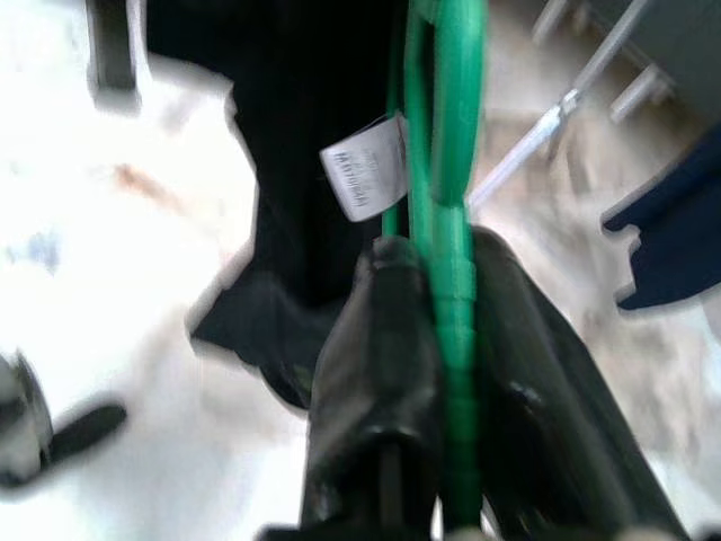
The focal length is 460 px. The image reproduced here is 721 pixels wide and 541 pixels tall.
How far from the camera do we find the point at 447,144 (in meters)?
0.065

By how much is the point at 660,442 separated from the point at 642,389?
10.7cm

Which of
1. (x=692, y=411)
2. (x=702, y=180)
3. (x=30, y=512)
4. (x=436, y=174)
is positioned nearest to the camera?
(x=436, y=174)

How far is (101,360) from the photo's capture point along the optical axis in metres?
0.794

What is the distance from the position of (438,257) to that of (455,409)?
22 millimetres

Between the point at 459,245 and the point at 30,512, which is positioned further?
the point at 30,512

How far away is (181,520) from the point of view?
71.0 cm

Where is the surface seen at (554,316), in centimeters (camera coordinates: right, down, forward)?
(2.8, 0.7, 6.6)

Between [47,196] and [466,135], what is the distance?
3.566 ft

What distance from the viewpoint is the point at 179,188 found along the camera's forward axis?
3.264 feet

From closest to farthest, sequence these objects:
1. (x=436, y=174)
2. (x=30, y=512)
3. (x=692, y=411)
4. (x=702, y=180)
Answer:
(x=436, y=174) → (x=30, y=512) → (x=702, y=180) → (x=692, y=411)

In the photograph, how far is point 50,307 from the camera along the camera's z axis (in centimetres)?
82.0

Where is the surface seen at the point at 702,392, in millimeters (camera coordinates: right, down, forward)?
(754, 274, 1007)

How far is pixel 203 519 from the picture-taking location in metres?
0.717

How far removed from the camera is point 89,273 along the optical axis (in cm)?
86.3

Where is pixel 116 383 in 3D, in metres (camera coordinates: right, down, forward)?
(-0.423, 0.198, 0.782)

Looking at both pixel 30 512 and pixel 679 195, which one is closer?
pixel 30 512

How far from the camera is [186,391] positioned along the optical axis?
0.800 metres

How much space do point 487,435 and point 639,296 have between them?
102.6 cm

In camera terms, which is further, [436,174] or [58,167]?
[58,167]

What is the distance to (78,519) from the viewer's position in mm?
686

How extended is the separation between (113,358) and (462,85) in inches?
34.81

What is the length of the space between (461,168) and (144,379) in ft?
2.797
